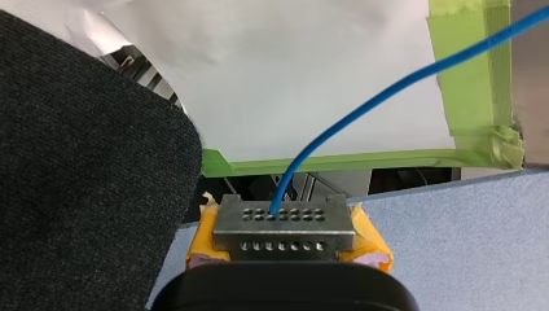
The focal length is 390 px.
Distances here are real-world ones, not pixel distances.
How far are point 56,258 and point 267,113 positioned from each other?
8.53 inches

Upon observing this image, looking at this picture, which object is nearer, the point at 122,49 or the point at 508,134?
the point at 508,134

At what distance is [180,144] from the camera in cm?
40.9

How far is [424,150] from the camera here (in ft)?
1.11

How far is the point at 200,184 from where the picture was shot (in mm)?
760

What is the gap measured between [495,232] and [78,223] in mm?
371

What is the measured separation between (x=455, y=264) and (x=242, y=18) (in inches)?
12.32

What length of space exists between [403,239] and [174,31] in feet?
0.94

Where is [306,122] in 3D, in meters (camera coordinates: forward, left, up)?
(0.354, -0.027, 0.040)

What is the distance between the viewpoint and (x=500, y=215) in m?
0.34

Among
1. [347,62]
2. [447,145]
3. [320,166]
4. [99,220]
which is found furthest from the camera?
[320,166]

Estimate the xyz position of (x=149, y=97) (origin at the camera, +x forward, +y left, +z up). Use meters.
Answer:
(0.403, 0.131, 0.071)

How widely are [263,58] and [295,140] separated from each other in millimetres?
96

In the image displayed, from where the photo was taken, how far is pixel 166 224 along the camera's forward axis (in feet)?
1.26

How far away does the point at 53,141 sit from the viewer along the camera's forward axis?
34.4cm

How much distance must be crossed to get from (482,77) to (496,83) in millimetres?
11

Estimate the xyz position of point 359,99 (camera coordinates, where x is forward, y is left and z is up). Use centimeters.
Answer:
(30.8, -6.6, 5.3)

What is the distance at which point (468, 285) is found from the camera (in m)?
0.42

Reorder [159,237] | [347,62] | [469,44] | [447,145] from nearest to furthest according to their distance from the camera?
[469,44] → [347,62] → [447,145] → [159,237]

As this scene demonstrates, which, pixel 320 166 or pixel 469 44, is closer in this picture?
pixel 469 44

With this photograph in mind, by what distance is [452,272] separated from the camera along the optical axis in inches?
16.02

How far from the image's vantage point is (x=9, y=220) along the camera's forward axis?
309mm

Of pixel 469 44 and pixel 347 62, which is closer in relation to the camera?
pixel 469 44
